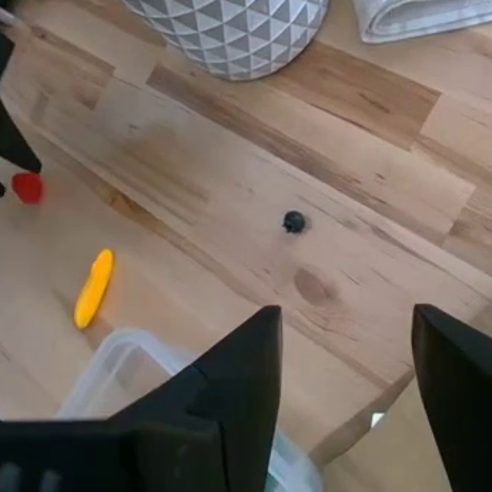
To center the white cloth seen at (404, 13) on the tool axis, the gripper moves 5.0 cm right and 9.1 cm up.
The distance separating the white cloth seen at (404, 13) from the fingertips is 26.1 cm.
